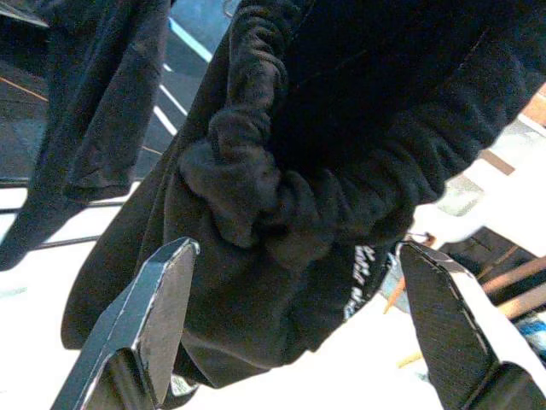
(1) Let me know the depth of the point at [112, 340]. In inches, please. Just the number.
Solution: 2.6
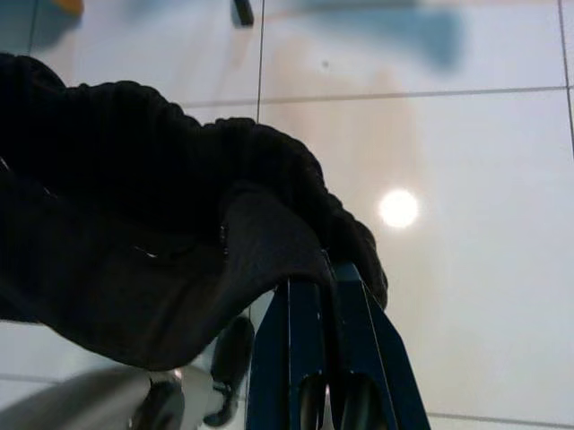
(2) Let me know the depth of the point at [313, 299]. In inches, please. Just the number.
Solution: 3.1
